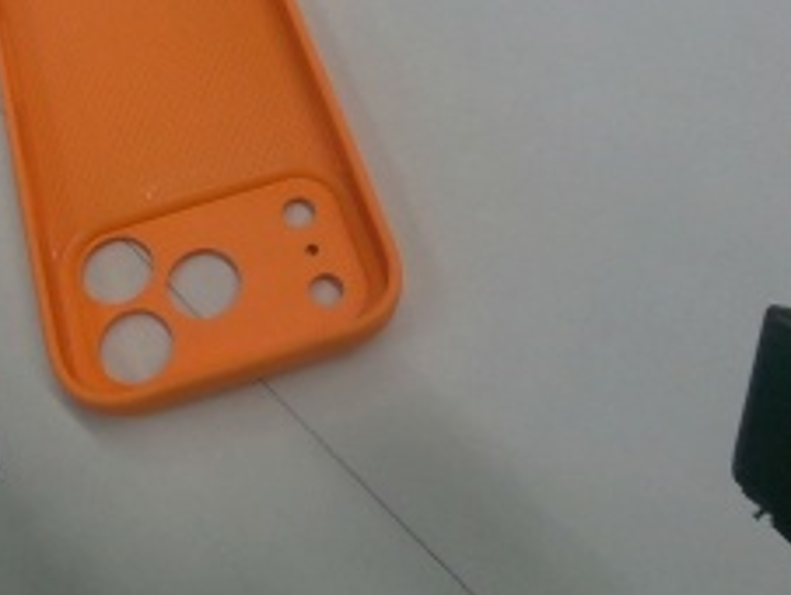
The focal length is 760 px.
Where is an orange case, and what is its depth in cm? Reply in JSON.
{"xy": [180, 134], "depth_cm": 18.6}
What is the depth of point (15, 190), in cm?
18.4
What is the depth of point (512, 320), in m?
0.167
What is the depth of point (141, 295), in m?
0.170
